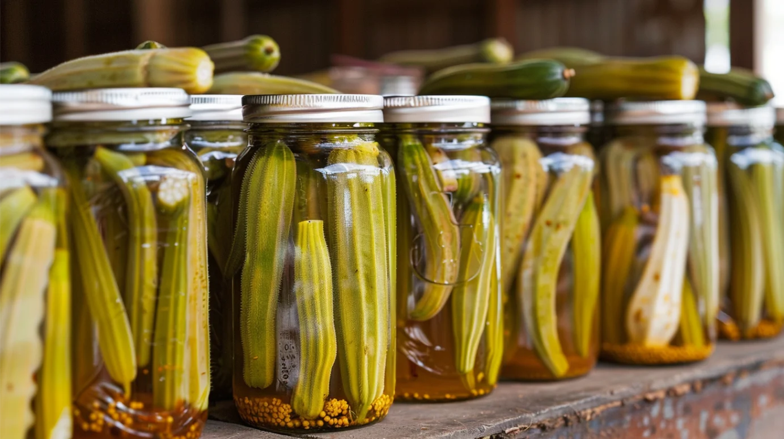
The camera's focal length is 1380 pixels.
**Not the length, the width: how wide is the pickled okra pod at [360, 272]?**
approx. 2.8cm

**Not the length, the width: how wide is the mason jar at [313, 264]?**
approx. 9.1cm

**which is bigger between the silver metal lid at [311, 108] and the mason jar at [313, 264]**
the mason jar

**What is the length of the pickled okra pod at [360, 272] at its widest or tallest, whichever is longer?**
approx. 14.8cm

